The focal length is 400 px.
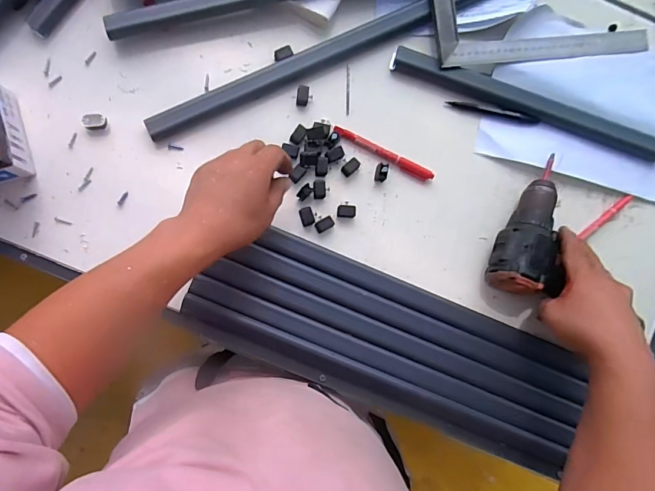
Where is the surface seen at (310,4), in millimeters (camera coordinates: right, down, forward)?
(-25, -295, 518)

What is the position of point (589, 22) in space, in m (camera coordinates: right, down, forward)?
(0.339, -0.290, 0.594)

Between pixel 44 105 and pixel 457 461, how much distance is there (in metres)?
1.62

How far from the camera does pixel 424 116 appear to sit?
551mm

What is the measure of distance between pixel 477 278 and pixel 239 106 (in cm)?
37.7

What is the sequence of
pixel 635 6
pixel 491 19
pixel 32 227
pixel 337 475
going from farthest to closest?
pixel 635 6, pixel 491 19, pixel 32 227, pixel 337 475

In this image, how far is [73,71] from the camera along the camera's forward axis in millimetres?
480

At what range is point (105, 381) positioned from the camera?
0.32 m

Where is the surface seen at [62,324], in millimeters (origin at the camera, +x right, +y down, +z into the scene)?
(-209, 62, 292)

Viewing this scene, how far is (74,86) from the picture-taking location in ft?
1.58

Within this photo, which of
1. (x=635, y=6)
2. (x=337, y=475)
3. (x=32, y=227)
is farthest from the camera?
(x=635, y=6)

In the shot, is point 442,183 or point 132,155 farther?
point 442,183

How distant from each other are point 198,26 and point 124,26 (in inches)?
3.42

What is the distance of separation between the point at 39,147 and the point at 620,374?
0.67 metres

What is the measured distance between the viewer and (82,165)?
1.556ft

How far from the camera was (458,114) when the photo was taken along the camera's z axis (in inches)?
21.90

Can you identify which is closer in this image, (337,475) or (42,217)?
(337,475)

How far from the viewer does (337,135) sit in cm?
51.1

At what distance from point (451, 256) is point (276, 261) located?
228 millimetres

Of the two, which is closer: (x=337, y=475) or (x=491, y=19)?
(x=337, y=475)

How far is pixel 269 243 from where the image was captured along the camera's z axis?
496 mm

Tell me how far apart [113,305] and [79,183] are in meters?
0.24

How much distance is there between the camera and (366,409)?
0.62 meters
